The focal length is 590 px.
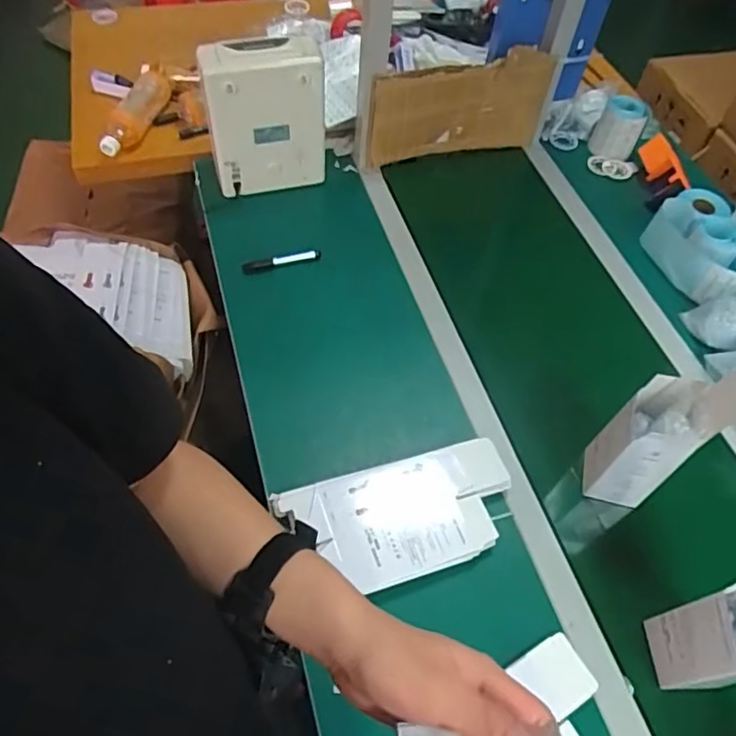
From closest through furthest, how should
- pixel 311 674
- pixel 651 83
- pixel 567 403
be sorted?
pixel 311 674
pixel 567 403
pixel 651 83

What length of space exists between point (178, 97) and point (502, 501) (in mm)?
1016

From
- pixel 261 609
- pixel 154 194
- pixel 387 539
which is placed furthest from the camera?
pixel 154 194

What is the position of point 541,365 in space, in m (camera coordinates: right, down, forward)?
(0.314, -0.004, 1.073)

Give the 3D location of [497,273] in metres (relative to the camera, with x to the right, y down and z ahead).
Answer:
(0.251, -0.183, 1.154)

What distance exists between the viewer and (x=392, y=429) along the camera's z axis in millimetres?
830

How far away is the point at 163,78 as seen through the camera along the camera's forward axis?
3.922 feet

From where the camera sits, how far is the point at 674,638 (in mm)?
642

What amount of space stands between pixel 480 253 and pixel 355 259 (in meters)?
0.29

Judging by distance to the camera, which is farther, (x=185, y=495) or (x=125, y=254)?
(x=125, y=254)

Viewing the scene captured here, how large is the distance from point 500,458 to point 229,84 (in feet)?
2.27

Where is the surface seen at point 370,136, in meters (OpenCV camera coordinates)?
(0.004, -0.436, 1.114)

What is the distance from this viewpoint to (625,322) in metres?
1.03

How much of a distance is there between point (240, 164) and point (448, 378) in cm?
52.7

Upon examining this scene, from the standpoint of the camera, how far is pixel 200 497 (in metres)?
0.44

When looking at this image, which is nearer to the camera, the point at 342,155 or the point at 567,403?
the point at 567,403

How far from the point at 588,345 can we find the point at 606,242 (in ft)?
0.67

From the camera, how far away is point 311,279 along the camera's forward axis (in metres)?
0.99

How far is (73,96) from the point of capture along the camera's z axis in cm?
126.2

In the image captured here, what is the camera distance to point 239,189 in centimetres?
108.2

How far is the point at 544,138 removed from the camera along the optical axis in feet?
4.10

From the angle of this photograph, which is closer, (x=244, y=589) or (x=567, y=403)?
(x=244, y=589)

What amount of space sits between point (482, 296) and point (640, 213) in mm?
322
